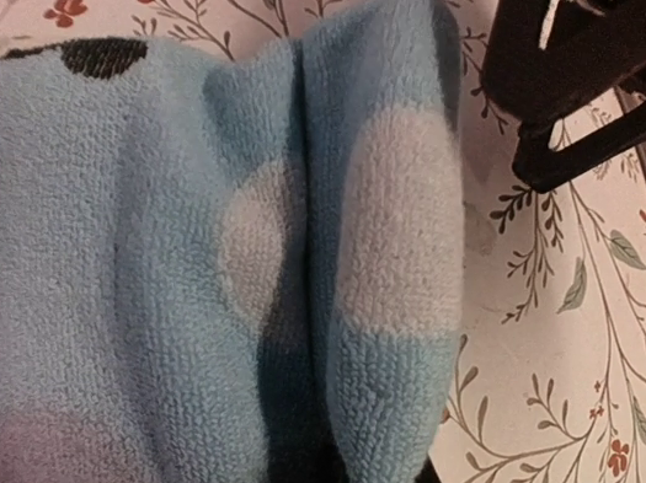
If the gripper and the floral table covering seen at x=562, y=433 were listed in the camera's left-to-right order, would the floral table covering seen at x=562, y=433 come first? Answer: No
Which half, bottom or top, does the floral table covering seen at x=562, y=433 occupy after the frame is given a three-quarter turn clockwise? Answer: Top
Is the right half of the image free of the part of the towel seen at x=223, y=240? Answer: Yes
